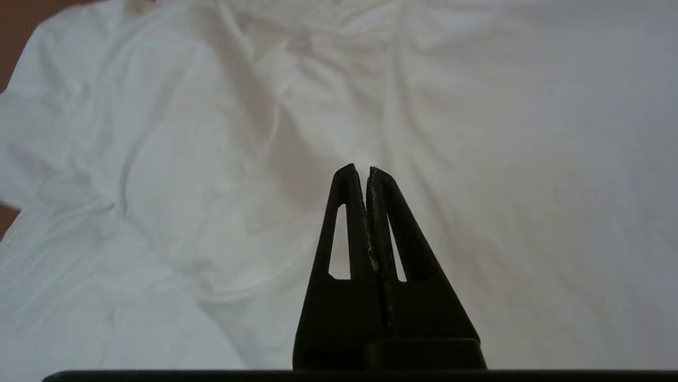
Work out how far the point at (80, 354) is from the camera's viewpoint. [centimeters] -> 55.2
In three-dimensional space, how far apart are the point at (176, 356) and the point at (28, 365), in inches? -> 13.8
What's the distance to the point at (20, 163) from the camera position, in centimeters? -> 69.5
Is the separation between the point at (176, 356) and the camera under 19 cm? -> no
